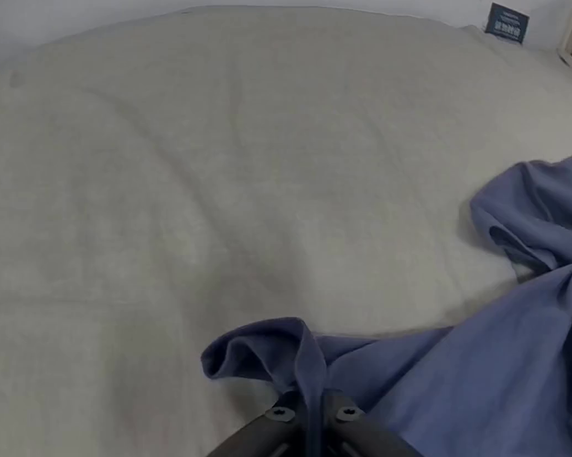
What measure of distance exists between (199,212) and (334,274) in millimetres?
88

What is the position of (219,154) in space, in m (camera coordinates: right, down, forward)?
(-0.049, -0.054, 0.221)

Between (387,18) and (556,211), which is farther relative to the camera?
(387,18)

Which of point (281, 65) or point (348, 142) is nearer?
point (348, 142)

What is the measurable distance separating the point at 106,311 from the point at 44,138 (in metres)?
0.227

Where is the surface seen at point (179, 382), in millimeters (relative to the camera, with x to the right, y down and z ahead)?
(-49, 67, 124)

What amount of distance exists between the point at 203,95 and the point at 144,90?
7.7 cm

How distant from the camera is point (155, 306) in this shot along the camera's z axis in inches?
5.76

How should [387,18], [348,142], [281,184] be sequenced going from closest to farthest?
[281,184], [348,142], [387,18]

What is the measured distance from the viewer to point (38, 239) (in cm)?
17.2

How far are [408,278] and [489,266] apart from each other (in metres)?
0.059

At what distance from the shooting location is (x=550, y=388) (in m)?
0.111

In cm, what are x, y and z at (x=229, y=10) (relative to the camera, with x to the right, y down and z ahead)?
(-13.6, -50.3, 60.7)

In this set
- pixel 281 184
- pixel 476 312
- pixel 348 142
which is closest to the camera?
pixel 476 312

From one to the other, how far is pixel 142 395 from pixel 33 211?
169 millimetres

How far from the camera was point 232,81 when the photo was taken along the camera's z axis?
0.306 meters

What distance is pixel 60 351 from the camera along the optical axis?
128mm

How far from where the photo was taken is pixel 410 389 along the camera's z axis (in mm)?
107

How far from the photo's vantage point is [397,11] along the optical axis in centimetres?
73.9

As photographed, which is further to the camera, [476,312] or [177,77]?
[177,77]

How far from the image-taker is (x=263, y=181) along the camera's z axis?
0.203 m

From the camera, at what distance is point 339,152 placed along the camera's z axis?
226 millimetres

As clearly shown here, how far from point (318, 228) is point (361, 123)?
0.128 metres
